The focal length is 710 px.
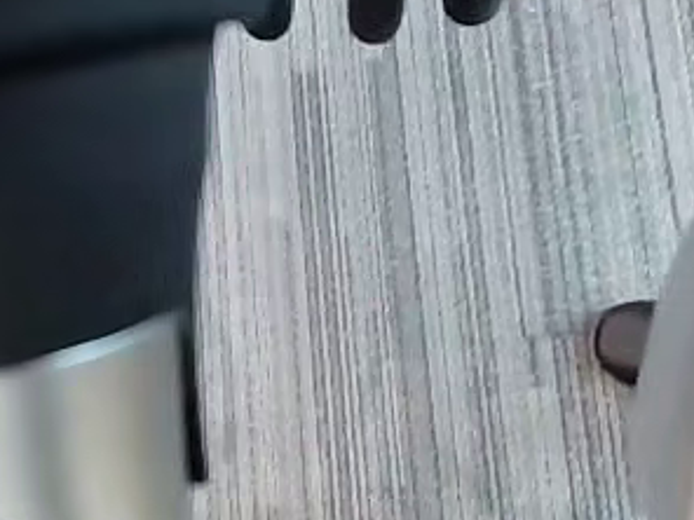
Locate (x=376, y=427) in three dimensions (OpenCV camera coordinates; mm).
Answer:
(21, 131, 583)

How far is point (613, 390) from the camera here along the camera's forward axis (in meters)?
0.542

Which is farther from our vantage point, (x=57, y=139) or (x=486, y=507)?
(x=486, y=507)

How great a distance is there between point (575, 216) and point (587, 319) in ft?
0.251

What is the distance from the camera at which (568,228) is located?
0.557 m

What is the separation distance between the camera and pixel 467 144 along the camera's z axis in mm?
582

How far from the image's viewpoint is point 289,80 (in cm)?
62.8

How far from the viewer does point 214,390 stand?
24.45 inches

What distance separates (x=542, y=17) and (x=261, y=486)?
44.6cm

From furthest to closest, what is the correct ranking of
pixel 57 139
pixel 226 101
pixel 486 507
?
pixel 226 101, pixel 486 507, pixel 57 139

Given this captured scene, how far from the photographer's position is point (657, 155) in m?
0.544

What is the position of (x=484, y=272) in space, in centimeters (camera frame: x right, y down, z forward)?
(10.5, 0.9, 57.1)

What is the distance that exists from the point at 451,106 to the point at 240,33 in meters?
0.214

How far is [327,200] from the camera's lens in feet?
1.999

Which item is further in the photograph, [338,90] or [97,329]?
[338,90]

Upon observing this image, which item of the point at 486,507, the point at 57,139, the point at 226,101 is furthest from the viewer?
the point at 226,101

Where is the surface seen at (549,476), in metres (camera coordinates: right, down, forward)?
(0.143, 0.154, 0.548)

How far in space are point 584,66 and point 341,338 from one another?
0.946 ft

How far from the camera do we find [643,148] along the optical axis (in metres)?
0.547

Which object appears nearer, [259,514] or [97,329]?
[97,329]

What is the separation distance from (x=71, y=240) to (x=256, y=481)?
0.590m

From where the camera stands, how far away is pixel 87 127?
4.4 centimetres

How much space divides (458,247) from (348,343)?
119 millimetres
